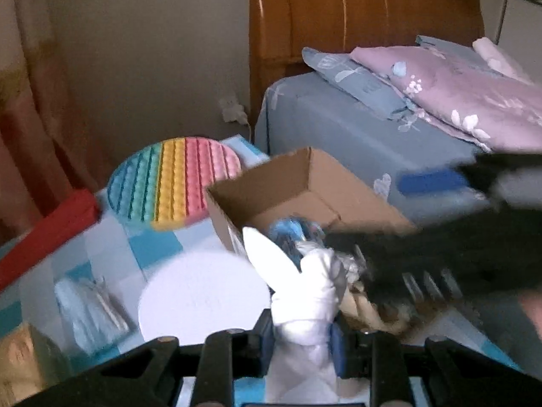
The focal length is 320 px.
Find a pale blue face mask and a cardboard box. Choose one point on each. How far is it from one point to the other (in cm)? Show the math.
Pale blue face mask: at (97, 325), depth ~ 23.6 cm
Cardboard box: at (305, 183), depth ~ 38.1 cm
Offset across the image ~ 23.8 cm
Depth offset = 38.1 - 23.6 = 14.5 cm
Straight-line distance = sqrt(offset across the image**2 + depth offset**2) = sqrt(23.8**2 + 14.5**2) = 27.9 cm
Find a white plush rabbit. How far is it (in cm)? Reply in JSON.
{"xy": [307, 298], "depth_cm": 13.1}
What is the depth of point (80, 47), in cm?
64.3
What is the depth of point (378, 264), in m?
0.12
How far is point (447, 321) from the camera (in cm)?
28.3
